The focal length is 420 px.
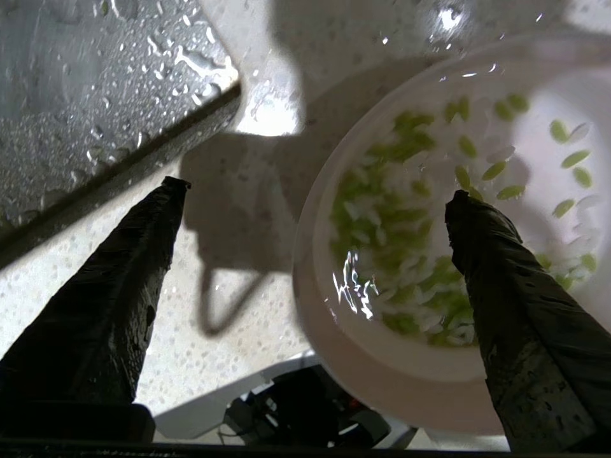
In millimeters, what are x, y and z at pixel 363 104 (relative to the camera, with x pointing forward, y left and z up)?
(140, -19, 41)

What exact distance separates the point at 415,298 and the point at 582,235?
0.218 ft

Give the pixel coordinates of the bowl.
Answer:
(309, 268)

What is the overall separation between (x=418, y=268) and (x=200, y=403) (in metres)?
0.116

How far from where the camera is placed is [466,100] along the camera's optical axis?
13.8 cm

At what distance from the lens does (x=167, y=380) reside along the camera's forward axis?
0.180 metres

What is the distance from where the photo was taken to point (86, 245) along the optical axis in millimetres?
163

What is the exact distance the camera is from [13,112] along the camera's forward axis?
0.332 m

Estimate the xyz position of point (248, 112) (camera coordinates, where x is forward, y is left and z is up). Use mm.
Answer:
(139, 19, 39)

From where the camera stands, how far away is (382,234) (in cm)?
14.8

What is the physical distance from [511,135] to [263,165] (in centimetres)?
8.4

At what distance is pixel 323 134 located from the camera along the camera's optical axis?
0.470 feet

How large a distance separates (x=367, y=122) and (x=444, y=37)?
0.035m

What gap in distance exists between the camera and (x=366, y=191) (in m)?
0.143

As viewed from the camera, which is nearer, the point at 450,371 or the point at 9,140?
the point at 450,371

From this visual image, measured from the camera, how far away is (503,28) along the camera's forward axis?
5.24 inches

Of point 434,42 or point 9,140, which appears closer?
point 434,42
